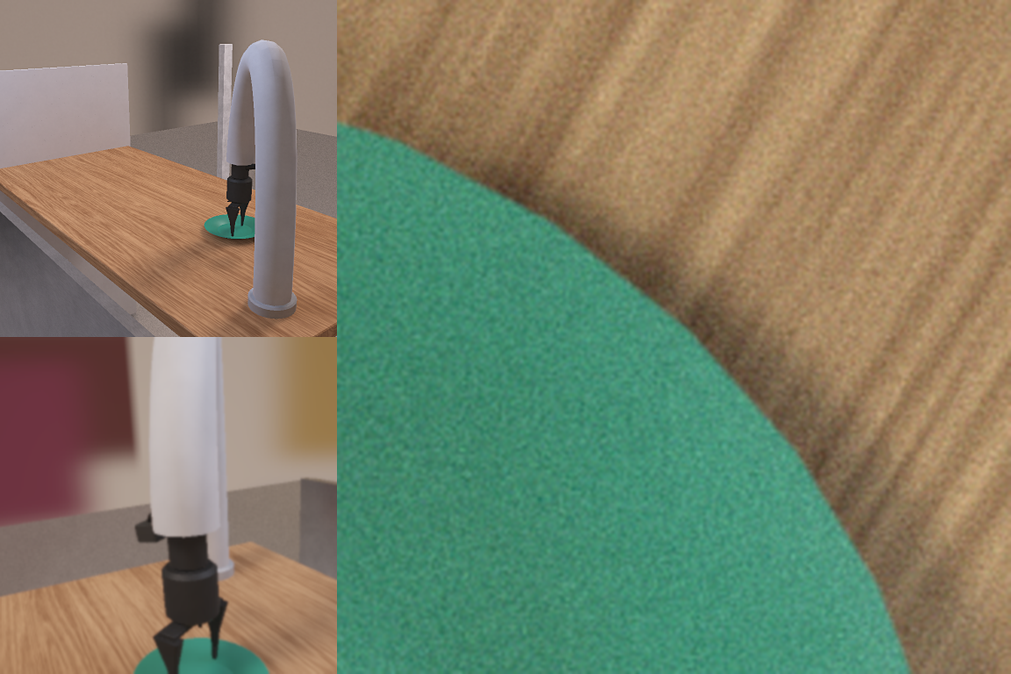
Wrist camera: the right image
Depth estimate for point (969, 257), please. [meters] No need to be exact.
0.16 meters.
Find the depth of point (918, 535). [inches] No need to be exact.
6 inches.
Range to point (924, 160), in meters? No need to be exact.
0.16 meters.
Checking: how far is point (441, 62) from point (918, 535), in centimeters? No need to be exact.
6 centimeters.
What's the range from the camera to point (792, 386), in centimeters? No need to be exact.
16 centimeters.
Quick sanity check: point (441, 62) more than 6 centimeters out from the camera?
Yes.
